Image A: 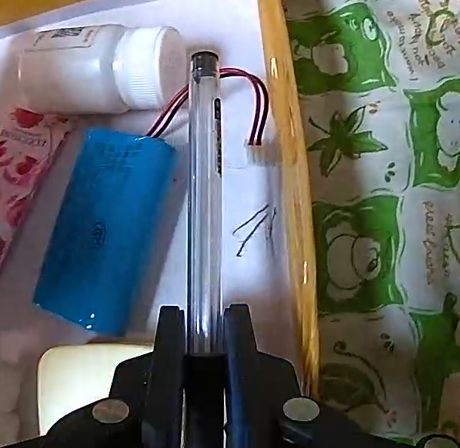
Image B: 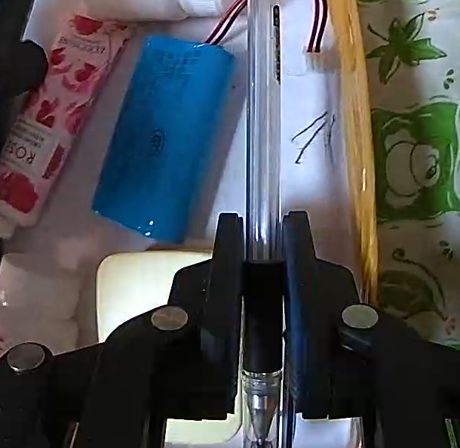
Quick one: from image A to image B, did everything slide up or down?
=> Up.
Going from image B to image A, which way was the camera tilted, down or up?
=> Up.
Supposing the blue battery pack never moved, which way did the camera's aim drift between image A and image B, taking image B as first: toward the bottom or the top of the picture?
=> The top.
